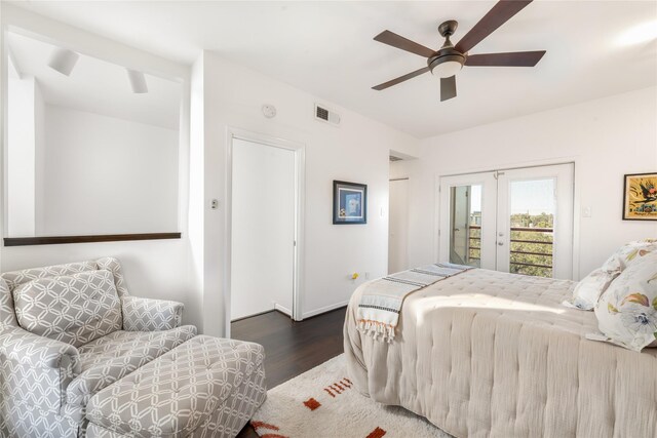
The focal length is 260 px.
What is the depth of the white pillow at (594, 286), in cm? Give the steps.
Edges: (563, 304), (619, 271)
Actual size ≈ 37.3 cm
Size in the image = √((619 − 563)² + (304 − 271)²) = 65 px
Depth = focal length × actual size / size in the image = 260 × 37.3 / 65 = 149.2 cm
